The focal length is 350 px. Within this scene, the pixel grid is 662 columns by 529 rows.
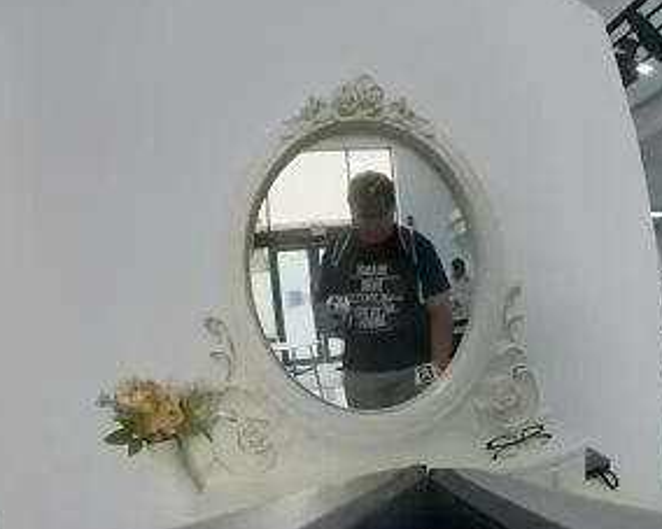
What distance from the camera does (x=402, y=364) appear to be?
653mm

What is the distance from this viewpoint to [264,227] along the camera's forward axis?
67.0 cm

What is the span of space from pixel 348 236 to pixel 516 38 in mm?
682

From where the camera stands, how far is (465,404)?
0.61m

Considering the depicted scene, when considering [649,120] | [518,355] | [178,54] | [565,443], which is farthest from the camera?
[649,120]

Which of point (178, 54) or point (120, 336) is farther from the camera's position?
point (178, 54)

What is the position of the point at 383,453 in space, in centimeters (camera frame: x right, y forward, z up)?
(8.7, 60.0, -35.5)

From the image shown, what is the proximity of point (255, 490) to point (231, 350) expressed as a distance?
0.878ft

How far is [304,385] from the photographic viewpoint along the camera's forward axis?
2.101 feet

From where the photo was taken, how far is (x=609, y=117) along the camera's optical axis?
29.15 inches

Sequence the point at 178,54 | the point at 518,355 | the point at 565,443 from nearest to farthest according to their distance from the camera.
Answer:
the point at 565,443 → the point at 518,355 → the point at 178,54

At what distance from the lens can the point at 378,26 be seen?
719mm

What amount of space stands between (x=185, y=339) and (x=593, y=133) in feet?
3.42

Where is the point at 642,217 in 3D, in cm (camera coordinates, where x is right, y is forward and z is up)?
(81.5, 70.7, 14.9)

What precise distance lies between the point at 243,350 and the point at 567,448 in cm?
63.0

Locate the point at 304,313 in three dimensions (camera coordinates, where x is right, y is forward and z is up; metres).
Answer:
(-0.051, 0.662, -0.090)

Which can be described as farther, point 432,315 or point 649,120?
point 649,120

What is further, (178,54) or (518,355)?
(178,54)

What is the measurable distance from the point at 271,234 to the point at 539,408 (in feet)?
2.14

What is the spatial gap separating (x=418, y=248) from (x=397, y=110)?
280mm

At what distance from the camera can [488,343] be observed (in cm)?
63.4

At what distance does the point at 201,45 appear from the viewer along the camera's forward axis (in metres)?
0.70

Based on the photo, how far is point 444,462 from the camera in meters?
0.56
